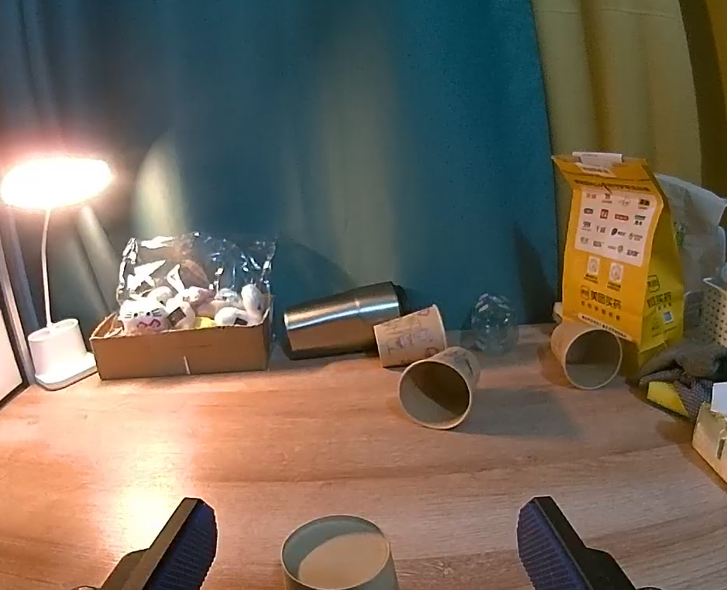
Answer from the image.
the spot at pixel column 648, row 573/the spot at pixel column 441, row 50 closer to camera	The spot at pixel column 648, row 573.
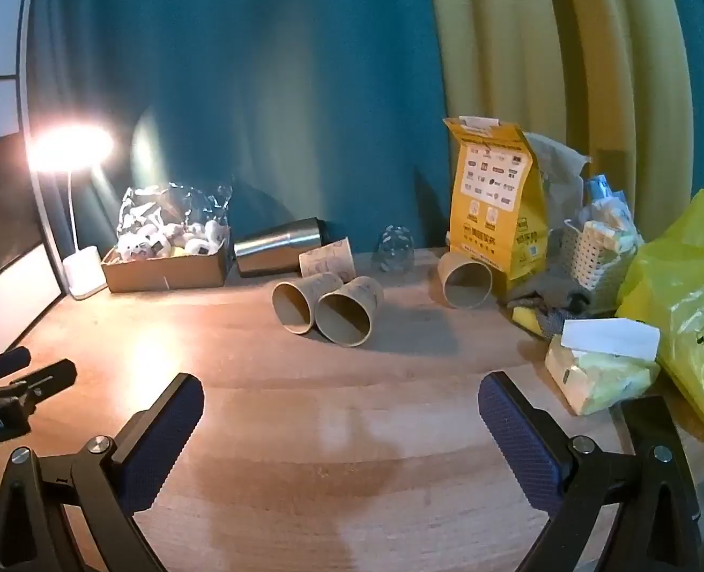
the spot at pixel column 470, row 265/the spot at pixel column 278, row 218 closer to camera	The spot at pixel column 470, row 265.
